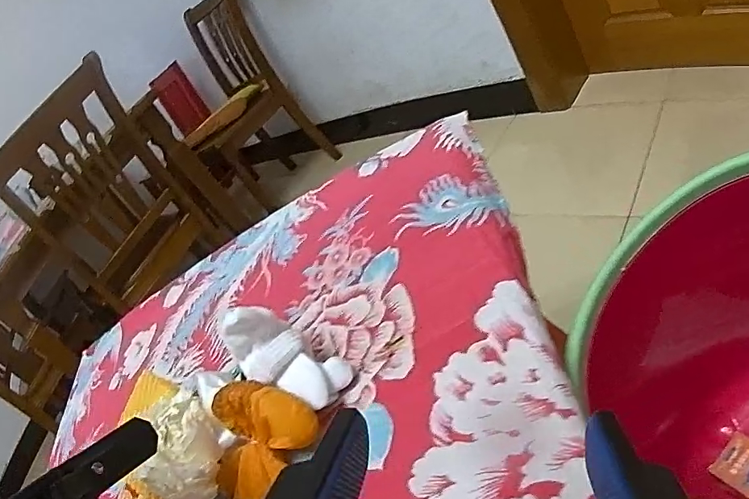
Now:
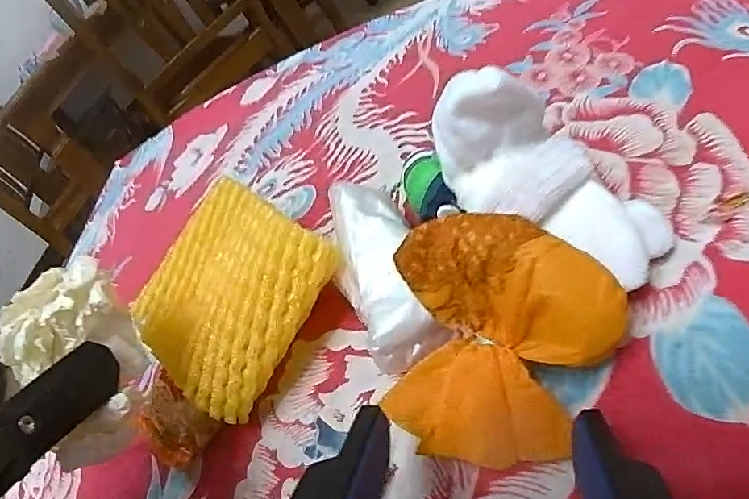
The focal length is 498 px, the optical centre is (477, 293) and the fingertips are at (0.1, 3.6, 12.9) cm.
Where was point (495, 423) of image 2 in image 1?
[261, 480]
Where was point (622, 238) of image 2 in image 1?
[313, 382]
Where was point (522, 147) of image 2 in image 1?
[263, 343]
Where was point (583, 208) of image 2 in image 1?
[294, 369]
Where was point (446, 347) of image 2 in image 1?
[240, 447]
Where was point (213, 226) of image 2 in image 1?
[143, 401]
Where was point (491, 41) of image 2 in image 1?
[300, 250]
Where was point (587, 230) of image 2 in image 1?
[296, 381]
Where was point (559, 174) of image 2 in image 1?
[278, 355]
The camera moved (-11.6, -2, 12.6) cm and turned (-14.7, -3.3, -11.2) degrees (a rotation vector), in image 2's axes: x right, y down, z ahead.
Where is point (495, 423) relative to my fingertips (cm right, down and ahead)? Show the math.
Match in image 1: (261, 480)
Lens distortion: too large to triangulate
Estimated depth ≈ 12.6 cm
Right of the camera = (x − centre x) × depth ÷ focal length = (495 − 477) × 12.6 ÷ 498 = 0.5 cm
Down from the camera = (y − centre y) × depth ÷ focal length = (423 − 293) × 12.6 ÷ 498 = 3.3 cm
Offset = (right, down, depth) − fingertips = (0.5, 3.3, 12.6) − (0.1, 3.6, 12.9) = (0.4, -0.3, -0.3) cm
Would the fingertips close on that exact spot? yes
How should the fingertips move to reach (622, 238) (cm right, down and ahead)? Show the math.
Match in image 1: (313, 382)
Lens distortion: too large to triangulate
Estimated depth ≈ 13.6 cm
Right of the camera ≈ 4.1 cm
Down from the camera ≈ -1.6 cm
Offset = (right, down, depth) − fingertips = (4.1, -1.6, 13.6) − (0.1, 3.6, 12.9) = (4.0, -5.2, 0.7) cm
Would the fingertips close on that exact spot? no
